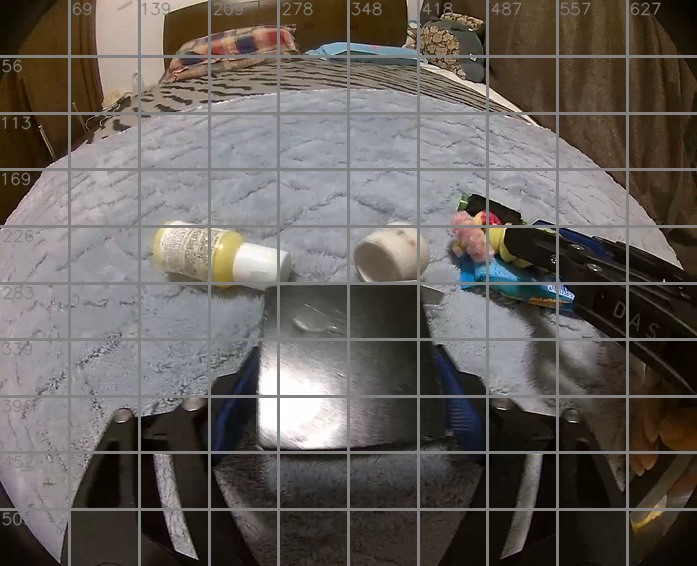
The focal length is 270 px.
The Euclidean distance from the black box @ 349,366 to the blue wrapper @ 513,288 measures 11cm.
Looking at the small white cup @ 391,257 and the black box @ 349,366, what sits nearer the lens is the black box.
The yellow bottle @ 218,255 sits 13cm from the camera.
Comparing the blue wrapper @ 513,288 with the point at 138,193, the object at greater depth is the point at 138,193.
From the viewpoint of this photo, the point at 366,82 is 57cm away.
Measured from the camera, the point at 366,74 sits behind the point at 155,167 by 47cm.
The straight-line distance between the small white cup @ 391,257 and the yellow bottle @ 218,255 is 9cm.
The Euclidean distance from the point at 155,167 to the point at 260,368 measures 28cm.
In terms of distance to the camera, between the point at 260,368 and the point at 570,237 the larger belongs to the point at 570,237.
